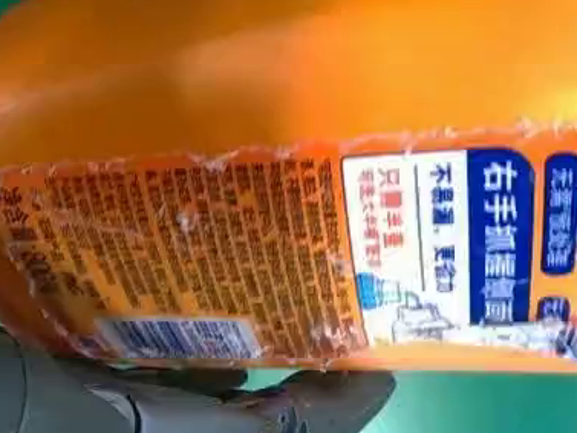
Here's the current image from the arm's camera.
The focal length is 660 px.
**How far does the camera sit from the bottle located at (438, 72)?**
95 millimetres

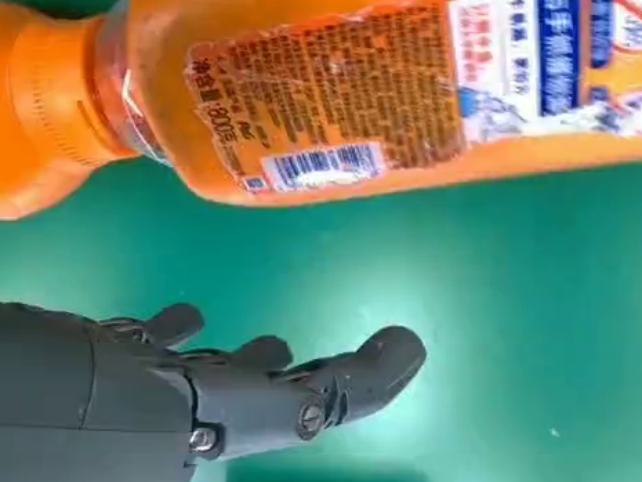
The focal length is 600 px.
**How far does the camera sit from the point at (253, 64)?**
146 millimetres

